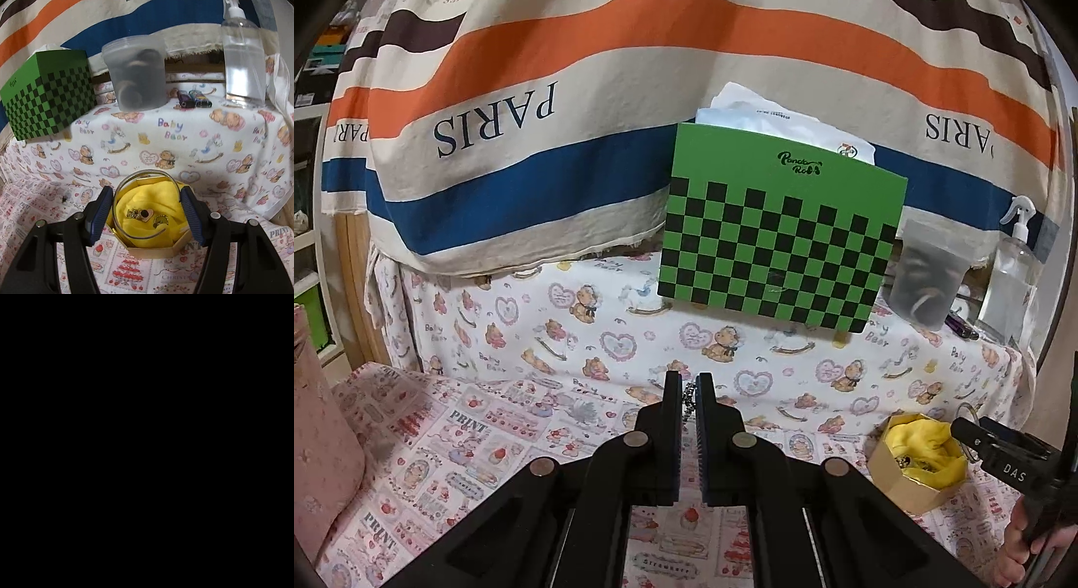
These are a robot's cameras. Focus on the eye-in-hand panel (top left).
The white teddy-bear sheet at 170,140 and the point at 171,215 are 102 mm apart.
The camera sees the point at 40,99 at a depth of 148 mm.
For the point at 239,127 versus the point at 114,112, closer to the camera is the point at 239,127.
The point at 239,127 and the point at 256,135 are 37 mm apart.
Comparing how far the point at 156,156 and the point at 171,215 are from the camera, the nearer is the point at 171,215.
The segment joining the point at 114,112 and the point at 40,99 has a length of 117 mm.
